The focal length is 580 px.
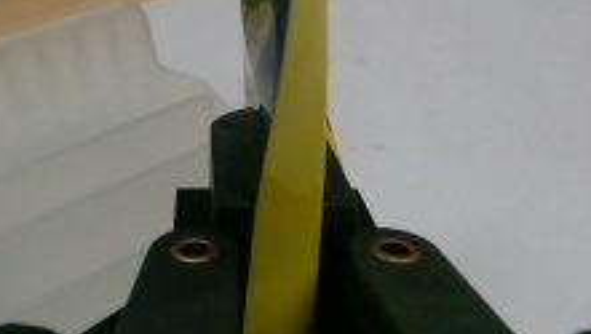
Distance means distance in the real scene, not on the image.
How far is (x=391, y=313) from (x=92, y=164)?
16.9cm

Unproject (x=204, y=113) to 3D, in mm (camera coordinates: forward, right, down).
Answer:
(231, -37, -22)

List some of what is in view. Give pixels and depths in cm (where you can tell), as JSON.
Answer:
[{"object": "clear plastic tray", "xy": [25, 193]}, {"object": "yellow pouch", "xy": [287, 207], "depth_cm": 7.8}]

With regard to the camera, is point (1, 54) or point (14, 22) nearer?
point (1, 54)

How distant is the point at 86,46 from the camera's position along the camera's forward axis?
229mm

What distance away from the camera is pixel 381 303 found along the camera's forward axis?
0.068 metres

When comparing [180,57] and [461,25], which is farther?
[461,25]

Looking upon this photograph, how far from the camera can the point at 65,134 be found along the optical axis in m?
0.245

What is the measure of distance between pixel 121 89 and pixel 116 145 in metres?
0.044

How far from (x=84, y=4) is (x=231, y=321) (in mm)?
397

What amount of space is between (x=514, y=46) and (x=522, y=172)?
0.338 feet

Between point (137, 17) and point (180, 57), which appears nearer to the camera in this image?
point (137, 17)

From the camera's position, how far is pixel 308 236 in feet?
0.257

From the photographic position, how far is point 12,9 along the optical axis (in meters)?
0.393

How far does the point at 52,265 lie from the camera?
184 millimetres

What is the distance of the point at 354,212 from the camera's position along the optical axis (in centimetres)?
8.5

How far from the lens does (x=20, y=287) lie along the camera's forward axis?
0.178m

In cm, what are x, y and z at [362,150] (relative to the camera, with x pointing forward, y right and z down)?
(30.8, 3.3, -0.9)
